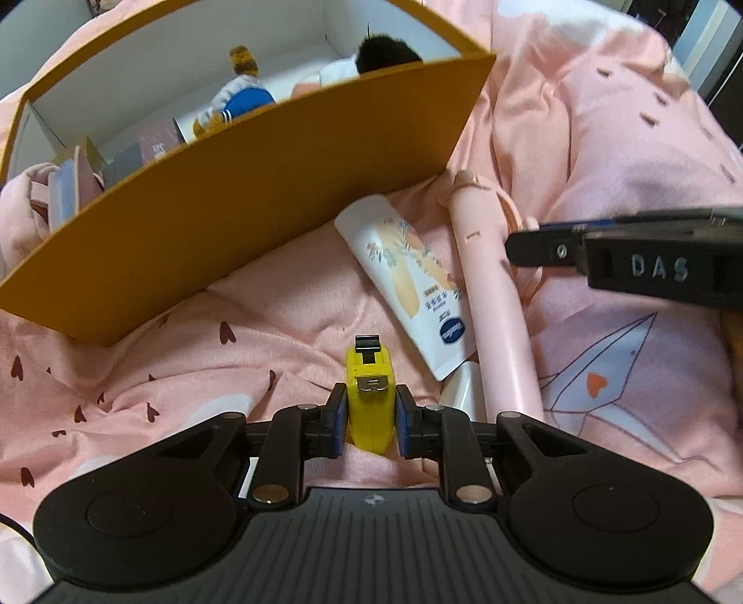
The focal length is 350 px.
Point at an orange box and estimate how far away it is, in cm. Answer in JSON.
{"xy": [242, 218], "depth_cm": 17.3}
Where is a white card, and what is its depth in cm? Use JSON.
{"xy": [457, 390], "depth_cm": 17.6}
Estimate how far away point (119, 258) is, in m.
0.137
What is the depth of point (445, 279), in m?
0.204
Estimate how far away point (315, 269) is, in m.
0.216
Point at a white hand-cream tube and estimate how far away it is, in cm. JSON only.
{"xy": [409, 283], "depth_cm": 19.5}
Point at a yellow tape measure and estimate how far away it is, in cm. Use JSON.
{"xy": [370, 395], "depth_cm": 12.9}
